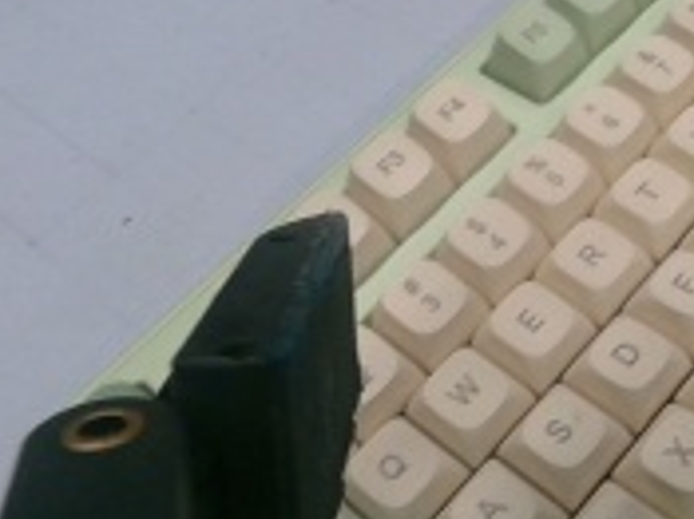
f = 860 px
* **farther object (the point at 628,481 | the point at 426,342):** The point at 426,342
* **measured depth of the point at 200,398:** 0.081 metres
* **the point at 85,366 observed depth:** 0.228 metres
* **less depth (the point at 69,132 vs the point at 394,247):** The point at 394,247
* **range the point at 394,247 to the point at 426,342:** 0.028 metres
